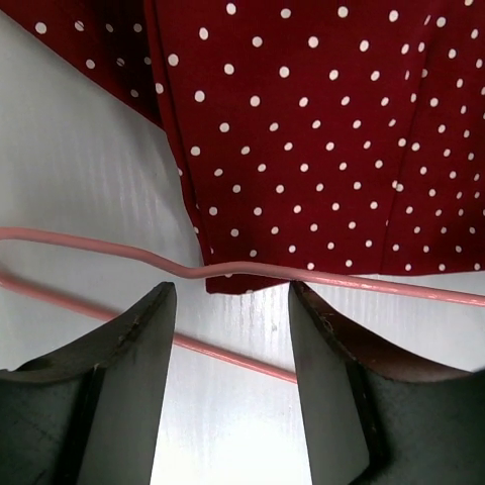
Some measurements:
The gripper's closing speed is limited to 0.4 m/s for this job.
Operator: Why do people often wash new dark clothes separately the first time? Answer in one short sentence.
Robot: The dye can run and stain lighter clothes.
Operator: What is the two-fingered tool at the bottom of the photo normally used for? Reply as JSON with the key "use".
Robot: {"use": "grasping and holding objects"}
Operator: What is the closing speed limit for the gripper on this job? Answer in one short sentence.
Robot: The gripper's closing speed limit is 0.4 m/s.
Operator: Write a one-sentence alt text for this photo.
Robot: A gripper's two dark fingers point toward a dark red cloth with white polka dots, with a pink cord stretched across a pale surface.
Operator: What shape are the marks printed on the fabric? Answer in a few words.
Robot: Small round dots
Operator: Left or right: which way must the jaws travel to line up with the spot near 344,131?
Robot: Right.
